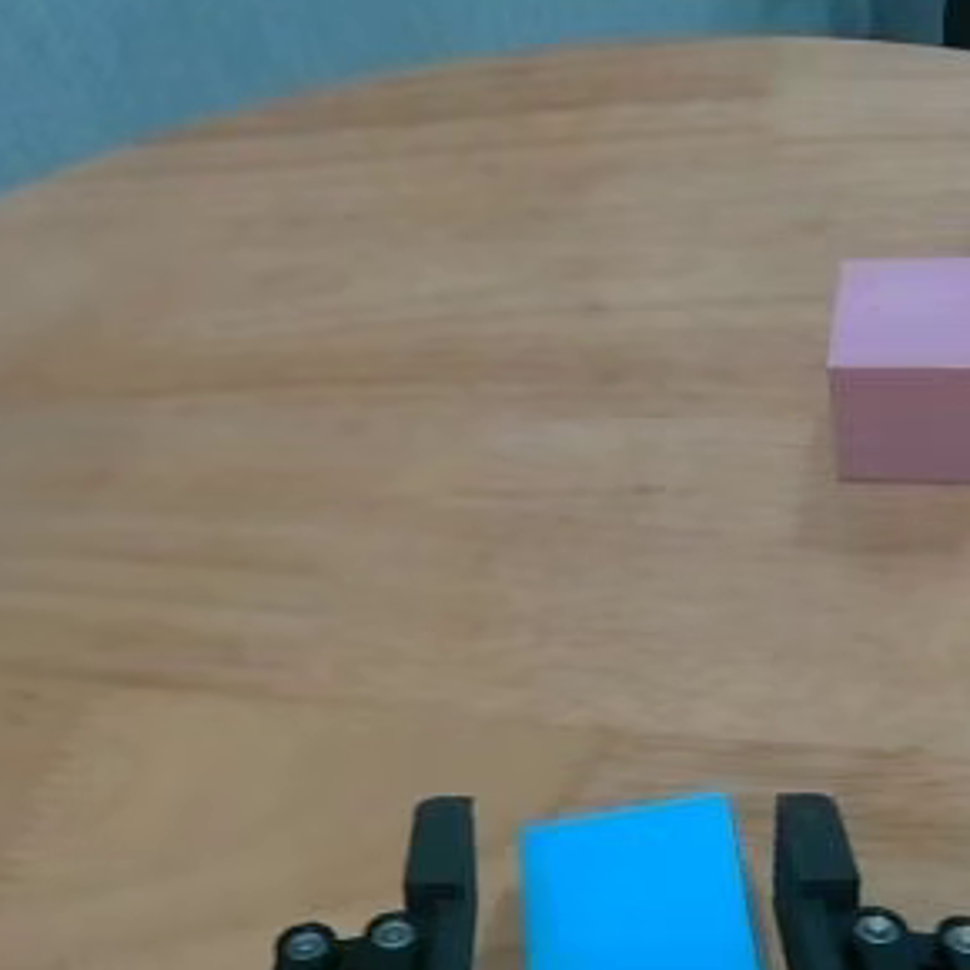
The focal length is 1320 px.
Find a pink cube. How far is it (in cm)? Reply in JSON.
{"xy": [918, 322], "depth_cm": 23.5}
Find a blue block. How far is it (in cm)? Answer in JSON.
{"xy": [643, 948], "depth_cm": 16.8}
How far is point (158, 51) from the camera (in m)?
0.537
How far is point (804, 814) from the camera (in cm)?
17.1
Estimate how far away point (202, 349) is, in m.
0.331
